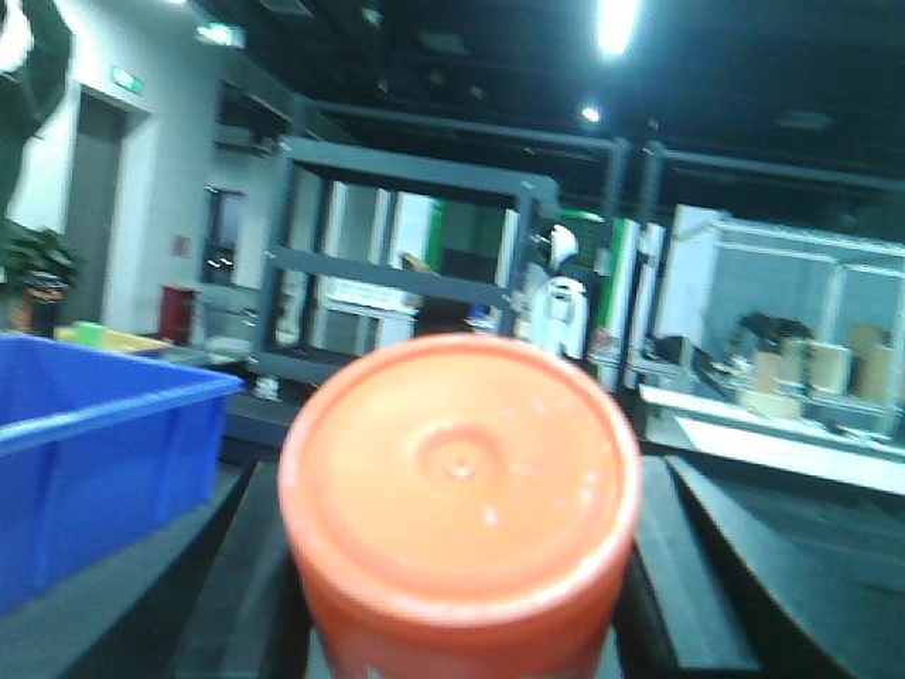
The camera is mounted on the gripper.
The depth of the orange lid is 9.0 centimeters.
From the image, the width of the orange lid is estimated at 4.6 centimeters.
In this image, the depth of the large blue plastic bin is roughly 72.2 centimeters.
